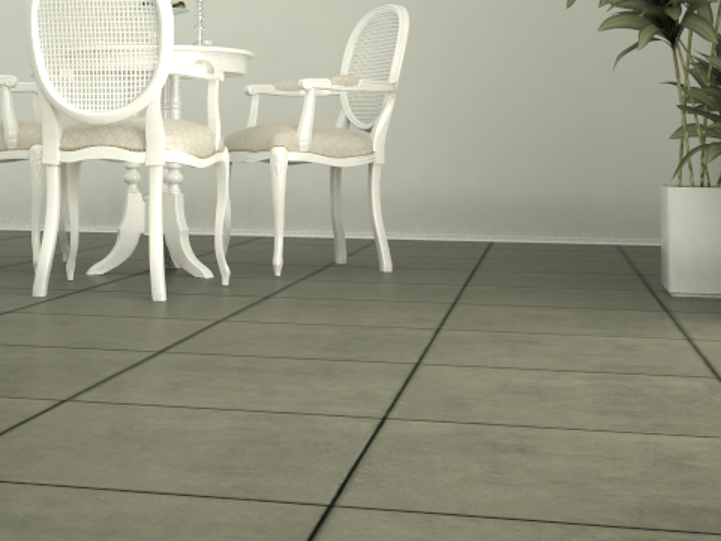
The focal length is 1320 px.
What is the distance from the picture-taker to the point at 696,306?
4.23 m

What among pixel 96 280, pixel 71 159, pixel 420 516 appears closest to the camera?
pixel 420 516

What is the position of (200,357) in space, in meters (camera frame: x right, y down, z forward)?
(-0.36, 0.19, 3.00)

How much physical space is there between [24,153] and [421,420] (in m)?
2.84

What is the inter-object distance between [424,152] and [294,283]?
8.47 feet

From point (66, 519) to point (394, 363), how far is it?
1370mm

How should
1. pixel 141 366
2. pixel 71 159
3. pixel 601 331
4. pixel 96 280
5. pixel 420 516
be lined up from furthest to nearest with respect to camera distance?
pixel 96 280 → pixel 71 159 → pixel 601 331 → pixel 141 366 → pixel 420 516

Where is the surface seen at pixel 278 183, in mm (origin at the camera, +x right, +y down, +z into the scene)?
(-301, -315, 4899)

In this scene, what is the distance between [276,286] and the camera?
4561mm

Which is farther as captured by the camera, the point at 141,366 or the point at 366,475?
the point at 141,366

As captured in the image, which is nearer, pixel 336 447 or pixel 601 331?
pixel 336 447

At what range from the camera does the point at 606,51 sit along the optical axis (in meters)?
6.93

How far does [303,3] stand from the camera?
23.4 ft

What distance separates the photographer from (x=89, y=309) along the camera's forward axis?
151 inches

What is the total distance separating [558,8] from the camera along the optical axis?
274 inches

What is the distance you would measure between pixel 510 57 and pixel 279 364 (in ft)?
14.4

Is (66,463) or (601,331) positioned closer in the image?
(66,463)

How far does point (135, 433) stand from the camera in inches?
86.4

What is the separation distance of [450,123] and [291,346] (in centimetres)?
405

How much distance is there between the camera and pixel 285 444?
2.15 metres

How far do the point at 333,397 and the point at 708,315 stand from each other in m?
1.78

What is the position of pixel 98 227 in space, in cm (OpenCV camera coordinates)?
(-146, -23, 738)

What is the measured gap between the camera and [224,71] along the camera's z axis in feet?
15.4
